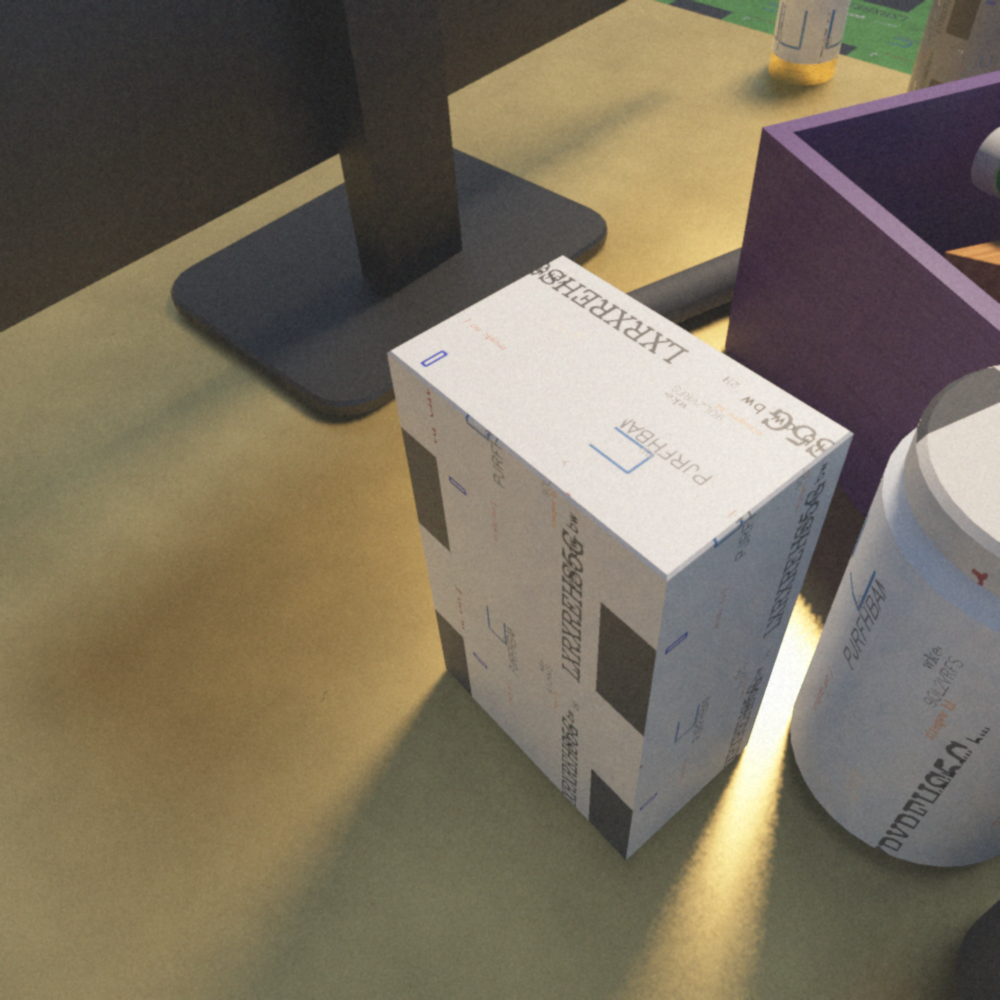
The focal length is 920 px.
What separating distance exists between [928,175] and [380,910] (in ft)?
1.300

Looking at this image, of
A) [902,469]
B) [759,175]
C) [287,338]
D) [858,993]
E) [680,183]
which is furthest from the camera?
[680,183]

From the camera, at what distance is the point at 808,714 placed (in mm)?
306

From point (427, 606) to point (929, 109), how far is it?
308mm

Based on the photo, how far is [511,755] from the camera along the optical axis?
1.105ft

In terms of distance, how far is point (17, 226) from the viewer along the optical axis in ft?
1.197

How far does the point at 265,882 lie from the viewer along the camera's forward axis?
311mm

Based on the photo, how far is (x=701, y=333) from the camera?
19.21 inches

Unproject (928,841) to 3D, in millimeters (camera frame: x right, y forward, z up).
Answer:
(134, 285, -106)

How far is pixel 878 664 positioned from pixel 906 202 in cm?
28.0

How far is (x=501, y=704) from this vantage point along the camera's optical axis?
0.327m

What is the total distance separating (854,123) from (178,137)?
0.291 metres

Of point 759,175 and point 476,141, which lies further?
point 476,141

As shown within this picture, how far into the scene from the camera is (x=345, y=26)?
0.401m

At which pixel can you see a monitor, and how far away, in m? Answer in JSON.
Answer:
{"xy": [248, 118], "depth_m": 0.417}

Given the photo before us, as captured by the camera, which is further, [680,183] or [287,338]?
[680,183]

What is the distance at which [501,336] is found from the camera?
0.790 ft

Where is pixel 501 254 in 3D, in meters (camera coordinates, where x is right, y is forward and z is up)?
(0.001, 0.528, 0.141)
